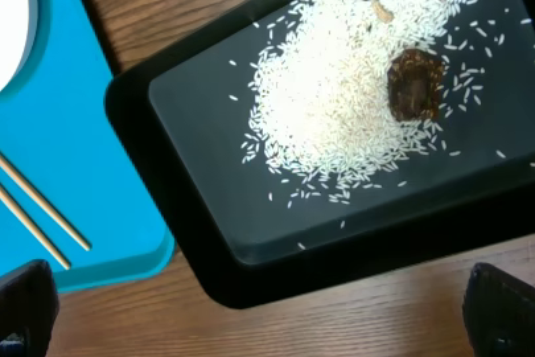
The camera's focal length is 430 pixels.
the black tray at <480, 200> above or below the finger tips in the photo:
Above.
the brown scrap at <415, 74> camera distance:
25.8 cm.
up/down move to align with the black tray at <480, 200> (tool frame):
Down by 8.5 cm.
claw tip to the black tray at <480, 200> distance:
22.9 cm.
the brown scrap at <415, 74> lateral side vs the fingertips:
Right.
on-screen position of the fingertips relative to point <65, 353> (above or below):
Above.
